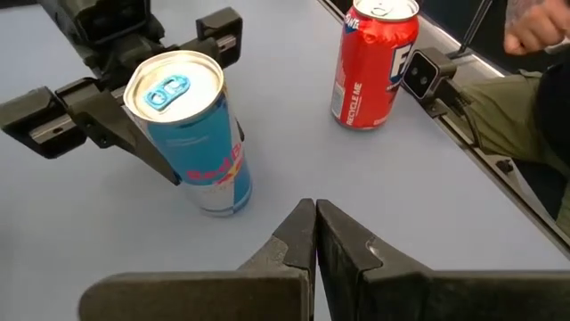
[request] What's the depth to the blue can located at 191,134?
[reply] ~15.5cm
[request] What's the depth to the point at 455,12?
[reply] ~191.6cm
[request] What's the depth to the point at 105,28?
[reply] ~19.2cm
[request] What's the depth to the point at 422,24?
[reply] ~211.8cm
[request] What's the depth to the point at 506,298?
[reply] ~3.5cm
